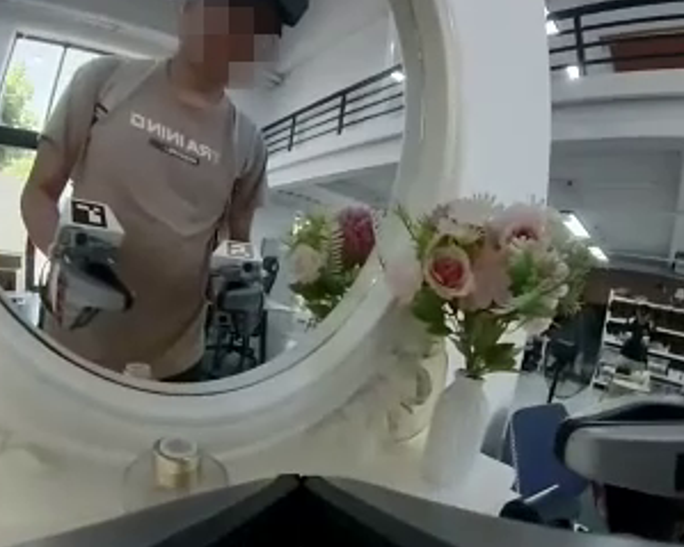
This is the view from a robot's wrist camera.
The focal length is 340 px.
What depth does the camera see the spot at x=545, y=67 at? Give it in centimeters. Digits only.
87.0
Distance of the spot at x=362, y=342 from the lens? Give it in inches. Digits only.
13.0
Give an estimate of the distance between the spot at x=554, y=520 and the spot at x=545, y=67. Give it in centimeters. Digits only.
107.9
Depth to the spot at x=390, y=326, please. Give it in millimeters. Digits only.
351
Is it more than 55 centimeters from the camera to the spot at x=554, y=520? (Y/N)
N
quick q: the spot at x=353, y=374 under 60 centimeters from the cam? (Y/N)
Y
